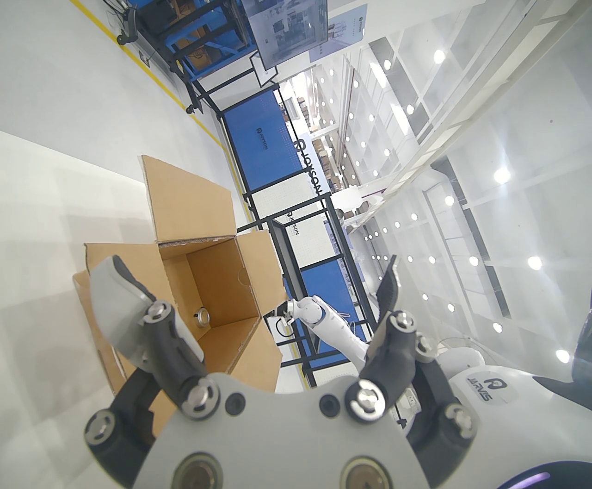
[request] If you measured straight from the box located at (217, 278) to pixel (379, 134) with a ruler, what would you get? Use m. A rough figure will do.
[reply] It comes to 5.92 meters.
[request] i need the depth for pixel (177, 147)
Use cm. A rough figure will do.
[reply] 202 centimeters from the camera.
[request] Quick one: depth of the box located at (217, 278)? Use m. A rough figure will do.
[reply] The box located at (217, 278) sits about 0.61 meters away.
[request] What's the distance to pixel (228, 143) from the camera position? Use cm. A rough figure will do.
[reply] Maybe 346 centimeters.
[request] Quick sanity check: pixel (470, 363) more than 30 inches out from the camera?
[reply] Nope
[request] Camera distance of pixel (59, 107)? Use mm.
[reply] 1004 millimeters from the camera.
